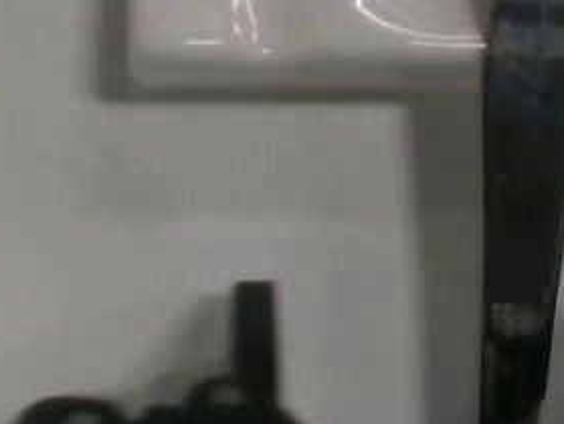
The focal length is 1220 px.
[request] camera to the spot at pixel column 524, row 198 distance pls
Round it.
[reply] The z-distance from the camera to the spot at pixel column 524, row 198 is 20 cm.
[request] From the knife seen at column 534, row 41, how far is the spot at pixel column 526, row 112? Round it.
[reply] The knife seen at column 534, row 41 and the spot at pixel column 526, row 112 are 1 cm apart.
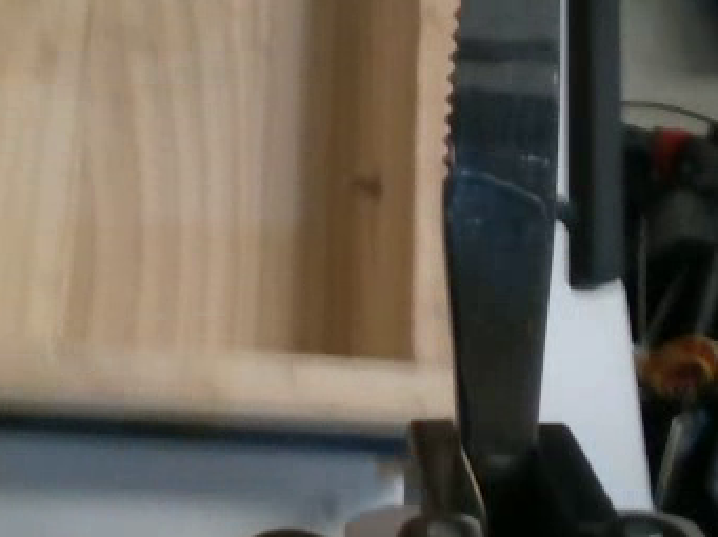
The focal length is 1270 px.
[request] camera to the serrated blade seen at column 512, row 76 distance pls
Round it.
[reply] The z-distance from the camera to the serrated blade seen at column 512, row 76 is 18 cm.
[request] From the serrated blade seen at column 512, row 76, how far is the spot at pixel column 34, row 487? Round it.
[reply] The serrated blade seen at column 512, row 76 and the spot at pixel column 34, row 487 are 31 cm apart.
